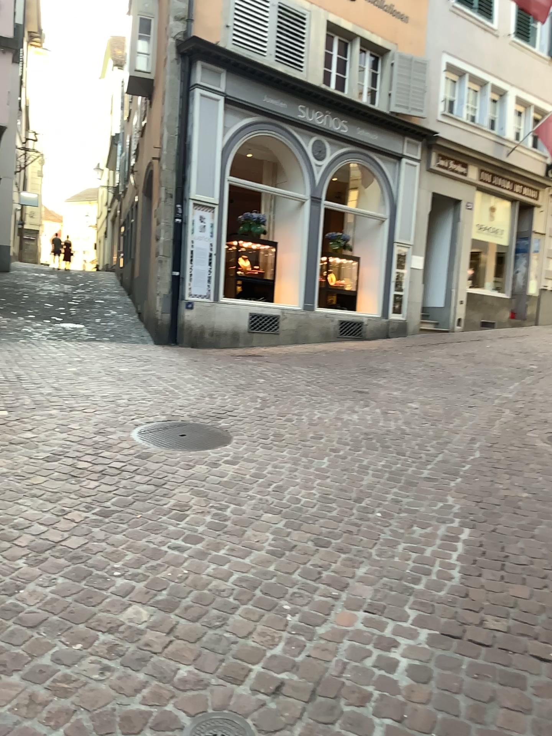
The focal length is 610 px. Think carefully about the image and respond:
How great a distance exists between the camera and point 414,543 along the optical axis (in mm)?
2977

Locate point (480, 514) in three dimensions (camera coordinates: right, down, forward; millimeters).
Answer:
(1118, 843, 3338)

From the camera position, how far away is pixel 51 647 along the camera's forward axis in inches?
78.6

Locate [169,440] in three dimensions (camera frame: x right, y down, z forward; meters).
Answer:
(-0.72, 0.55, 4.22)

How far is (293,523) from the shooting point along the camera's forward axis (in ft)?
10.2

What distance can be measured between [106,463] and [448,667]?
2.31m

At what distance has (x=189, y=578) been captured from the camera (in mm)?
2482

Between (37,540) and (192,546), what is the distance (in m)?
0.67

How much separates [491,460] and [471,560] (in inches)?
65.7

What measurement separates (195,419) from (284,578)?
2.35 m

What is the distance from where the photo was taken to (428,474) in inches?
157

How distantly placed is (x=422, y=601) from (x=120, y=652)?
3.87 feet

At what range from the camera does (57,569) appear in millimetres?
2449

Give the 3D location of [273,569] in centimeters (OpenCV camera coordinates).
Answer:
(-1, 90, 263)

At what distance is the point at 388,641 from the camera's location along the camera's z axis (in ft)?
7.11

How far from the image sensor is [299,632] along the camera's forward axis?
219 centimetres

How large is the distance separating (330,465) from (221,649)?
207cm

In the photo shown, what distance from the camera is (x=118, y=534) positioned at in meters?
2.78
